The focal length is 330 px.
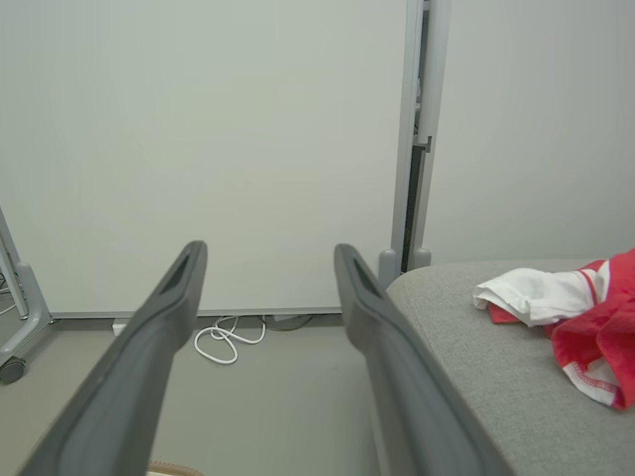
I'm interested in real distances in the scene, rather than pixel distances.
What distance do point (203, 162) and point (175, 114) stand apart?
113 millimetres

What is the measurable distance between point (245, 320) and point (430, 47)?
795mm

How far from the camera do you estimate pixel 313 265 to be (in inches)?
32.09

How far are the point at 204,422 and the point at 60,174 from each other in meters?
0.644

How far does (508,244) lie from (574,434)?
0.638 meters

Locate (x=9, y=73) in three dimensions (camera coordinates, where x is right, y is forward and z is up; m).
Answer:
(-0.651, 0.583, 0.354)

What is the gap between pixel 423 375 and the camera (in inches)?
2.68

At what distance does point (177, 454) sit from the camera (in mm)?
571

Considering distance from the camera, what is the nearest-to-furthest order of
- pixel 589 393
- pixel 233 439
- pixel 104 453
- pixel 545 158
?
pixel 104 453 < pixel 589 393 < pixel 233 439 < pixel 545 158

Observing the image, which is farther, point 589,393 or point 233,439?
point 233,439

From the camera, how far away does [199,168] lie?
0.696 m

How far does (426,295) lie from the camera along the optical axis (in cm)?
45.0

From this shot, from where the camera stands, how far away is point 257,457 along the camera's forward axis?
0.578 meters

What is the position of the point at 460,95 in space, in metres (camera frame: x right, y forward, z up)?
(0.280, 0.674, 0.282)

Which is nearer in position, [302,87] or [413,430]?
[413,430]

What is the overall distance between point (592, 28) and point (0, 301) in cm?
179.5

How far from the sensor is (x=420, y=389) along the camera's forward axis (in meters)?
0.065

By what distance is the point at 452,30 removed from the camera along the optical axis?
0.626 metres

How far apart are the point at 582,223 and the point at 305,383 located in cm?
73.1

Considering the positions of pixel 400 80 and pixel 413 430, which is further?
pixel 400 80

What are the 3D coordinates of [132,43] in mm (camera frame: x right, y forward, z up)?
(-364, 587, 387)

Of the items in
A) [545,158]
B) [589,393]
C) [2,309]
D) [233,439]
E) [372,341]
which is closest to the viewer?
[372,341]

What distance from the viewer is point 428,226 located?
0.792m
